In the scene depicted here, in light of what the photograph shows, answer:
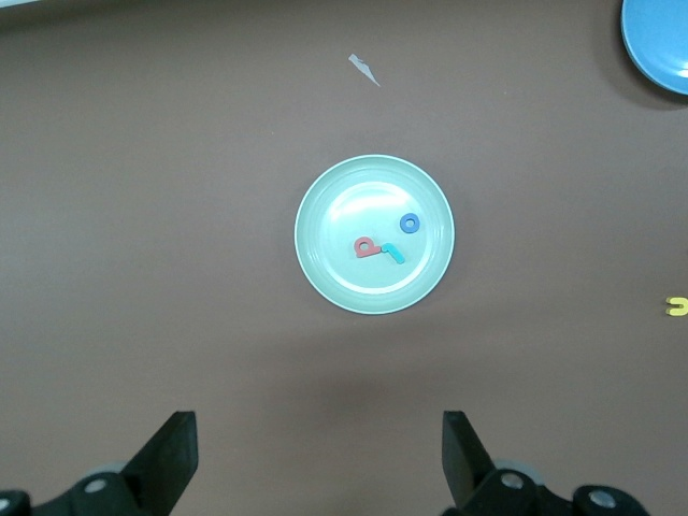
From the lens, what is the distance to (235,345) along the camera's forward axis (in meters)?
0.558

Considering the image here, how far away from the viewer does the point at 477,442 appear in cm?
12.6

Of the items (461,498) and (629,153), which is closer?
(461,498)

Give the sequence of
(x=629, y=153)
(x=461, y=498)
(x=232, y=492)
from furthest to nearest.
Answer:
(x=232, y=492) > (x=629, y=153) > (x=461, y=498)

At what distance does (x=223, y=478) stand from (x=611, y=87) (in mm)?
724

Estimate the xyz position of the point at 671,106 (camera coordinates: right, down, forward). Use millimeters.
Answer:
(406, -196, 519)

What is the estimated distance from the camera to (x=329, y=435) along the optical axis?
558 mm

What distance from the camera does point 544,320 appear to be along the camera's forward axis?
0.538 meters

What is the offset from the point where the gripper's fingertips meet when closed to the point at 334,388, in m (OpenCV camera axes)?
(-0.006, 0.105, 0.390)

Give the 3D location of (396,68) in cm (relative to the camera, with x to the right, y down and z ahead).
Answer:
(6.3, -24.9, 53.2)

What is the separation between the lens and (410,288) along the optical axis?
0.528 metres

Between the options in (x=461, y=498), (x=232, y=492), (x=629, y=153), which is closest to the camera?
(x=461, y=498)

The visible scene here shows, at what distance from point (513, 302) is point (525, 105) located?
0.252 m

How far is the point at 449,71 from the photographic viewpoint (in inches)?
20.83

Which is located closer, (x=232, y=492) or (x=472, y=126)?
(x=472, y=126)

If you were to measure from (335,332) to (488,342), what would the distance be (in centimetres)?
20.0

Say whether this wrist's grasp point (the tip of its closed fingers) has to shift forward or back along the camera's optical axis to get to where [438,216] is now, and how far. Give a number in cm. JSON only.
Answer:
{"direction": "forward", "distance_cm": 35.8}

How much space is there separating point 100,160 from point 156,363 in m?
0.284

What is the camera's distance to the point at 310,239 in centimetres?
53.2

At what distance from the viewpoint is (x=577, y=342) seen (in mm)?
538

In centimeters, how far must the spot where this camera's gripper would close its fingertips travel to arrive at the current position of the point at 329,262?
37.8

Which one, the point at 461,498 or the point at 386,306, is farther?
the point at 386,306

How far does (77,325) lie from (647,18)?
83.6 cm

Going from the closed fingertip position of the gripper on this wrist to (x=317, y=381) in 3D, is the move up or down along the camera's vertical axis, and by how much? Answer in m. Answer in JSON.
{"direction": "down", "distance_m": 0.095}

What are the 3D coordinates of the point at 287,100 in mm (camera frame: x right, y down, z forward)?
(-78, -211, 540)

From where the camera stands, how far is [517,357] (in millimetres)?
542

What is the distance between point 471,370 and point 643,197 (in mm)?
311
